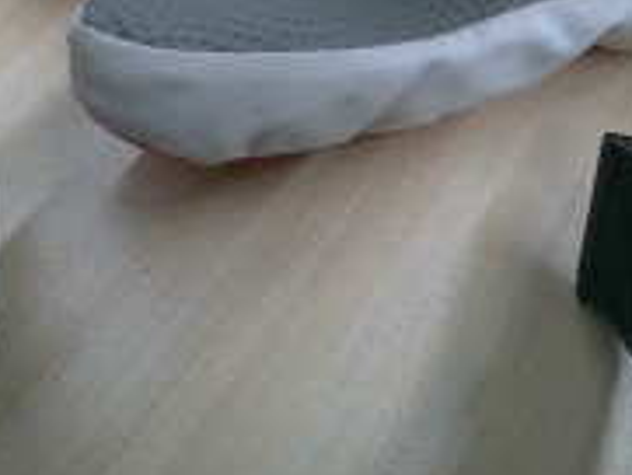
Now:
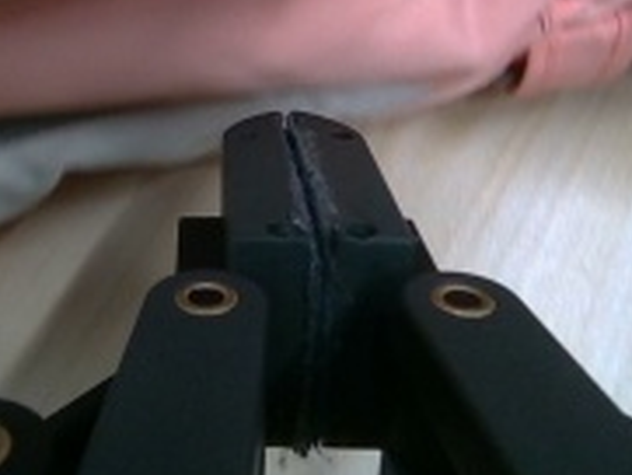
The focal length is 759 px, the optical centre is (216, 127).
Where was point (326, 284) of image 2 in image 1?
moved
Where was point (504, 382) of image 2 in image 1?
on the gripper
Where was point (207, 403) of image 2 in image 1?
on the gripper
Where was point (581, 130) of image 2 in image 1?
out of view
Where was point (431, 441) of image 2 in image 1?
on the gripper
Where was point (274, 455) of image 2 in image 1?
out of view
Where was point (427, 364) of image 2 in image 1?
on the gripper
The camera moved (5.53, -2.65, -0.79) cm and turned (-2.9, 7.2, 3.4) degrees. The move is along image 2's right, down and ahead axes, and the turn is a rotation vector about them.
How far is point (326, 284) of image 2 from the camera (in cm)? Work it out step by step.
In image 1: it moved, so can't triangulate
Depth: about 7.7 cm
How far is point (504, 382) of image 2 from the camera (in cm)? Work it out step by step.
In image 1: it moves with the camera, so can't triangulate
Depth: about 5.9 cm
